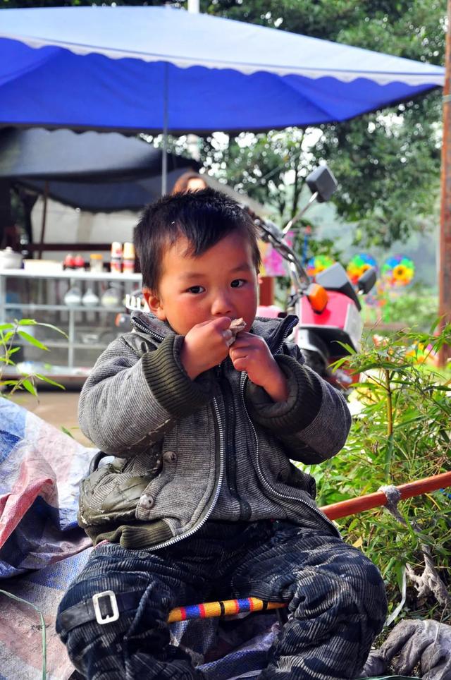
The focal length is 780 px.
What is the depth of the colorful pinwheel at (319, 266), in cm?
868.8
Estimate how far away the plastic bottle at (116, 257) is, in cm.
663.3
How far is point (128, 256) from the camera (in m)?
6.664
